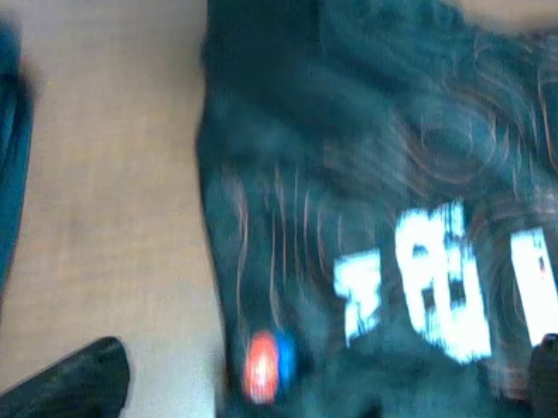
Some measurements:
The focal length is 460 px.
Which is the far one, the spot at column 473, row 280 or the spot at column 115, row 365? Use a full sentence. From the camera's viewpoint, the farther of the spot at column 473, row 280 and the spot at column 115, row 365 is the spot at column 473, row 280.
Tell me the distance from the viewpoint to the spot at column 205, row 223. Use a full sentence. Along the camera's viewing axis, the spot at column 205, row 223 is 29.6 cm out.
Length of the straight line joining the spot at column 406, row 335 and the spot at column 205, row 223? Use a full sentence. From the spot at column 406, row 335 to the spot at column 205, row 223 it is 14.6 cm.
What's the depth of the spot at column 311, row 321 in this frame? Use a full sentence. The scene depth at the spot at column 311, row 321 is 28.7 cm.
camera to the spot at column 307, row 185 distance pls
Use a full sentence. The range from the camera to the spot at column 307, row 185 is 29.5 cm.
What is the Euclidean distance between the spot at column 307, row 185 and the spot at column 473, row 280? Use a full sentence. The segment joining the spot at column 307, row 185 and the spot at column 473, row 280 has a length of 12.9 cm.
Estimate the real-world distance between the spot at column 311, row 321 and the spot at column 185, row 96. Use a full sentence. The distance separating the spot at column 311, row 321 and the spot at column 185, row 96 is roughly 16.4 cm.
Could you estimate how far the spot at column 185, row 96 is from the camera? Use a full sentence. The distance between the lens and the spot at column 185, row 96 is 30.3 cm.
